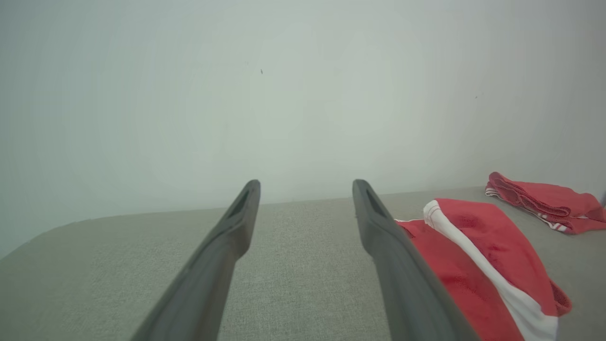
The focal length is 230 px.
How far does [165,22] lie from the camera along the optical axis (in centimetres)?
42.1

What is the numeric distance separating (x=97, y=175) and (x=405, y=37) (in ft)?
2.502

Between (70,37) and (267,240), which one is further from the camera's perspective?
(70,37)

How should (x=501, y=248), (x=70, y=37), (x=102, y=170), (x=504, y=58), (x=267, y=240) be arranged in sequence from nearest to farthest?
(x=501, y=248), (x=267, y=240), (x=70, y=37), (x=102, y=170), (x=504, y=58)

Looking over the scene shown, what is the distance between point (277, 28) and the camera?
0.465 metres

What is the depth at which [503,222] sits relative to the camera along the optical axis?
0.232 metres

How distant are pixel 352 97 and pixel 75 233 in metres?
0.599

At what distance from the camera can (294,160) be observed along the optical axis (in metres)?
0.569

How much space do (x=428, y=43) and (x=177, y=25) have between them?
0.557m

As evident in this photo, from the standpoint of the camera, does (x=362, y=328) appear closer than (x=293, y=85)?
Yes

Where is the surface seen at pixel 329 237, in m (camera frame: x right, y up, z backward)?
(0.040, -0.083, -0.341)

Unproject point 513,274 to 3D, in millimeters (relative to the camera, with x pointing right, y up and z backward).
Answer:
(182, -80, -189)

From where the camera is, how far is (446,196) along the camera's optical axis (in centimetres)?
49.0

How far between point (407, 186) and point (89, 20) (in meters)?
0.812

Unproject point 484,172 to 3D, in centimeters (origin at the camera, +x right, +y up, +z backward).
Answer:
(57.4, 3.1, -70.7)

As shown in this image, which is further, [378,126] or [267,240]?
[378,126]

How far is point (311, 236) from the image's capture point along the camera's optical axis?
341mm

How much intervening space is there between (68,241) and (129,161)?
0.664ft

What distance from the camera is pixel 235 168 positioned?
0.544m

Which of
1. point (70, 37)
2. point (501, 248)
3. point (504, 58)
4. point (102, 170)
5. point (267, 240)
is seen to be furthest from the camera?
point (504, 58)

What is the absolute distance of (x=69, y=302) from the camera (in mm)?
234

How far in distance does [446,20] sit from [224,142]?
60.3cm

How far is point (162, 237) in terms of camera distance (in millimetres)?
344
